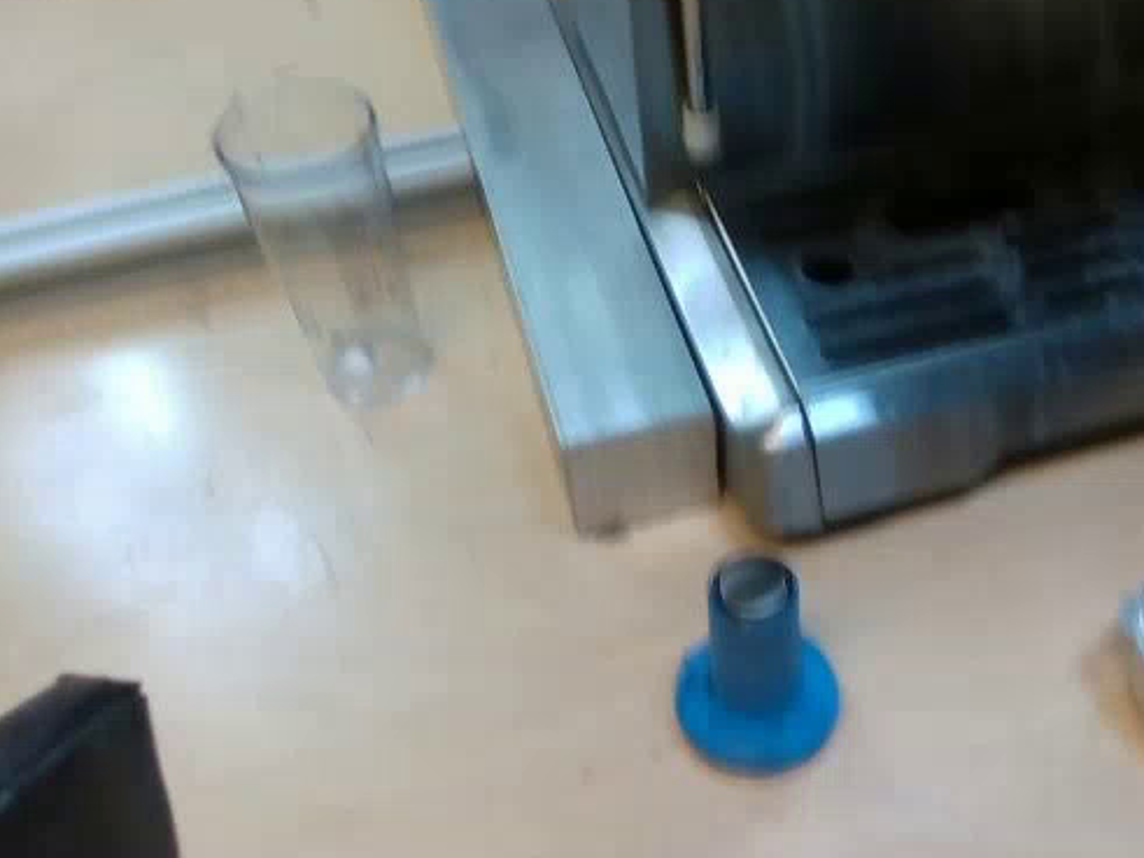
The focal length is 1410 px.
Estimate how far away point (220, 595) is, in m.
0.482
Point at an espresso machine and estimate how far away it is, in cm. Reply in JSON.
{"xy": [984, 162], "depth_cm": 52.1}
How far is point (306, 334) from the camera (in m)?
0.515
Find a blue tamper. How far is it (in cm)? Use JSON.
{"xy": [756, 691], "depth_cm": 40.8}
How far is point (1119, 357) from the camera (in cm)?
46.0
